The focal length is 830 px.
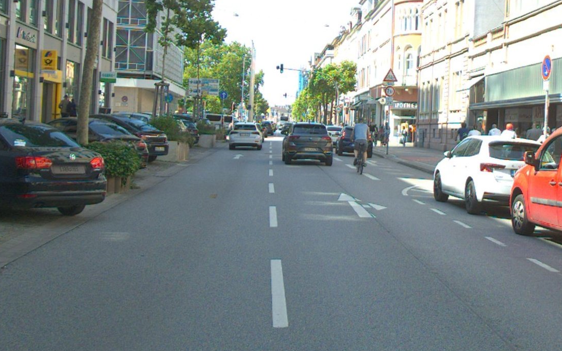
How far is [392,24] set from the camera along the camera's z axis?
258 ft

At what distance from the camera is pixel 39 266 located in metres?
8.93

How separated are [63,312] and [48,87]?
1685 inches

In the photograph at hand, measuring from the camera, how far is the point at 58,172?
12.5m

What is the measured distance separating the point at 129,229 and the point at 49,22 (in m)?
36.7

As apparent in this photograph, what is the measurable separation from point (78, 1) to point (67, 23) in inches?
128

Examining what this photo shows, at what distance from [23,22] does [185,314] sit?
37409mm

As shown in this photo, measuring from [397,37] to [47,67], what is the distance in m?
41.3

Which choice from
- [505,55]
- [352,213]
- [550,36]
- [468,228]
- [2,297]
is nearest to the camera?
[2,297]

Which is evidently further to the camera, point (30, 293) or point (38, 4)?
point (38, 4)

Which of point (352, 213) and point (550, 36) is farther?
point (550, 36)

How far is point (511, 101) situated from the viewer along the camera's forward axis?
114ft

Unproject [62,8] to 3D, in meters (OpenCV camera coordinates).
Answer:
(-12.62, -9.23, 48.57)

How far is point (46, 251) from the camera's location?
10083mm

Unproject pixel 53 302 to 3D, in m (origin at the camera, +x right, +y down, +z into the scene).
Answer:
(-1.93, 1.03, 7.30)

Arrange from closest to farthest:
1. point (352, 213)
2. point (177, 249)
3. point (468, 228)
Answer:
point (177, 249), point (468, 228), point (352, 213)

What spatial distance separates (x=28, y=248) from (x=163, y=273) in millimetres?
2527

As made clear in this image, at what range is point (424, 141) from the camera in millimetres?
59911

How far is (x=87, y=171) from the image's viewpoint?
1264 cm

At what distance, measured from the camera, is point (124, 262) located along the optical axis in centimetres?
931

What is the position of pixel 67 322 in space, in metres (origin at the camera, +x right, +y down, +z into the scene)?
(-1.64, 1.07, 6.60)

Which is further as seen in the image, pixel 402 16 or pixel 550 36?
pixel 402 16

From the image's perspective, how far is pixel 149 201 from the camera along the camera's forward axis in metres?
16.5
